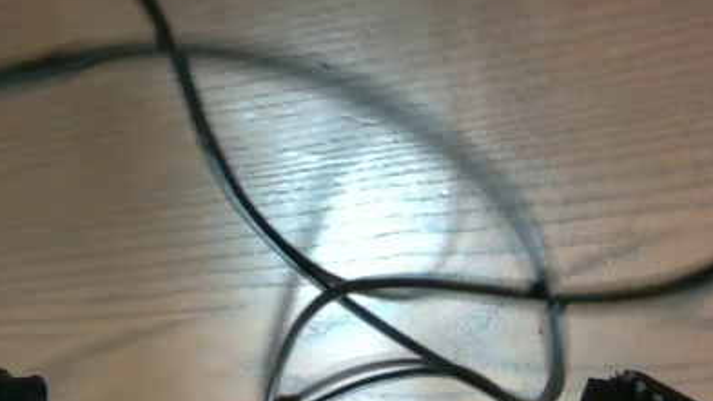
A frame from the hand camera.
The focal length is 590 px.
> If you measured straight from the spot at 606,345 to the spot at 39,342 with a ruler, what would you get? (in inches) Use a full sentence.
From the spot at 606,345 to the spot at 39,342 it is 10.2 in.
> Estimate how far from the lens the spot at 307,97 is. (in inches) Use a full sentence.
Relative to the camera, the spot at 307,97 sits at a depth of 8.1 in.
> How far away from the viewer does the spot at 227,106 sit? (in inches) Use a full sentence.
As far as I can tell, the spot at 227,106 is 8.1 in from the camera.
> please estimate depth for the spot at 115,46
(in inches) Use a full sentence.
The z-distance from the camera to the spot at 115,46 is 7.6 in.
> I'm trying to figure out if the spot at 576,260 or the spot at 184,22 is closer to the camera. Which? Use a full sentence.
Of the spot at 184,22 and the spot at 576,260, the one nearer the lens is the spot at 184,22.
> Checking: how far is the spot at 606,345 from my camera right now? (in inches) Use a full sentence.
In camera coordinates, the spot at 606,345 has a depth of 10.9 in.
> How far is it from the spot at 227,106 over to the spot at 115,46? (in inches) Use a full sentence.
The distance of the spot at 227,106 from the spot at 115,46 is about 1.7 in.
